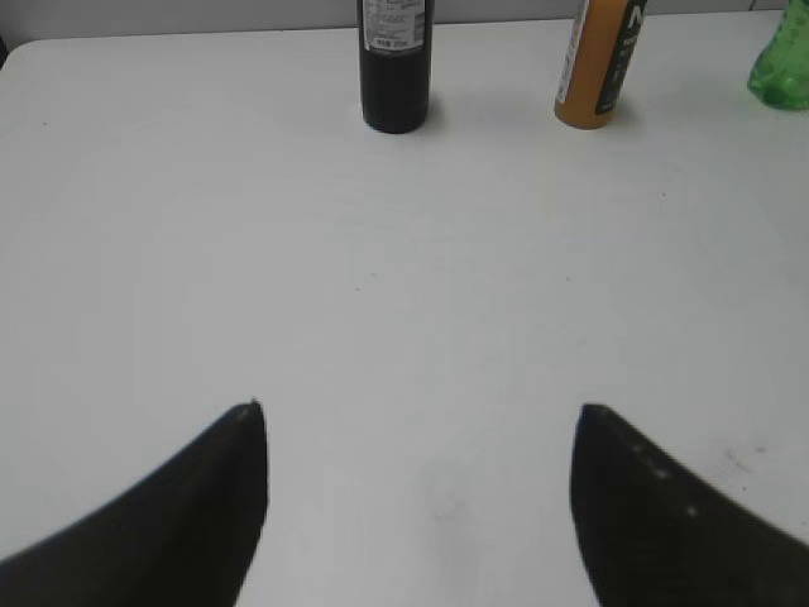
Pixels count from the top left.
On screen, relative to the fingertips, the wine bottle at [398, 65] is higher.
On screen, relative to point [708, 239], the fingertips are lower.
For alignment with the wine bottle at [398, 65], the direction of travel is left.
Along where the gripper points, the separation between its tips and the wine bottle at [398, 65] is 444 mm.
